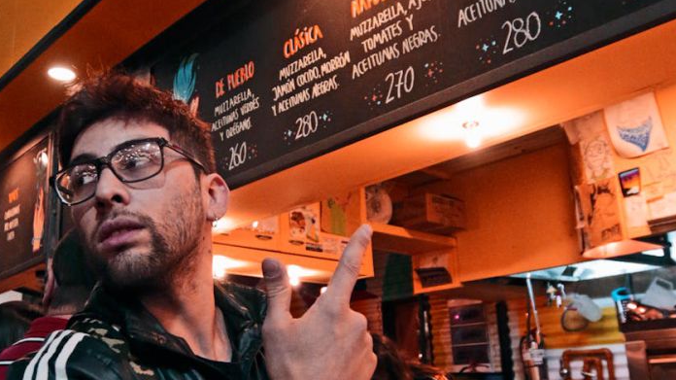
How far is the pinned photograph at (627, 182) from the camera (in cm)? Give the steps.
Opposite edges: (629, 169), (629, 197)
Real size ≈ 16.0 cm
Size in pixels = 197 − 169 = 28 px
Focal length ≈ 750 px
Depth = focal length × real size / size in pixels = 750 × 16.0 / 28 = 428.6 cm
